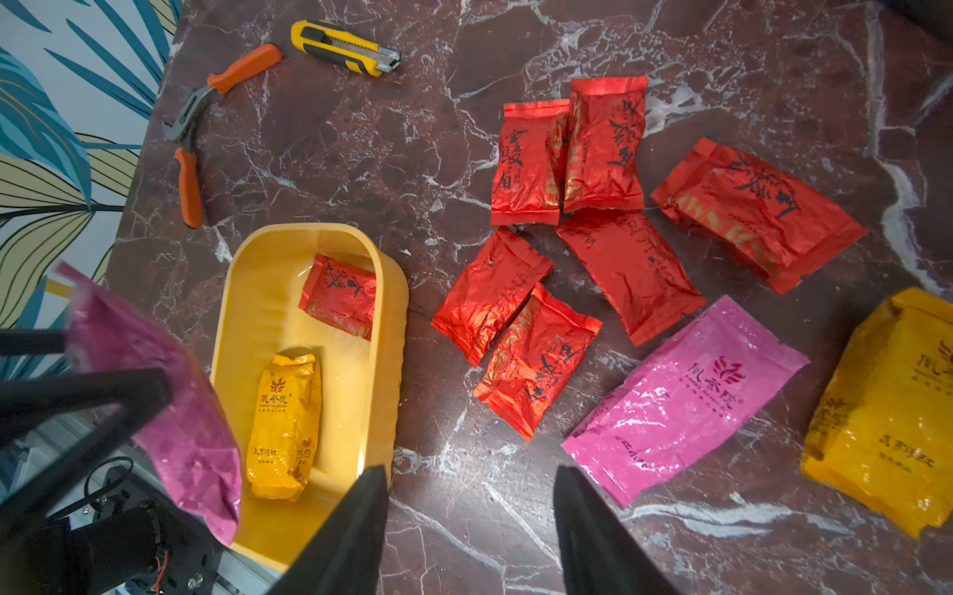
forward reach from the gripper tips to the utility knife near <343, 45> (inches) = 14.4
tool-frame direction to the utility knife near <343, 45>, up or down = up
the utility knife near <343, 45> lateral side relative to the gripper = left
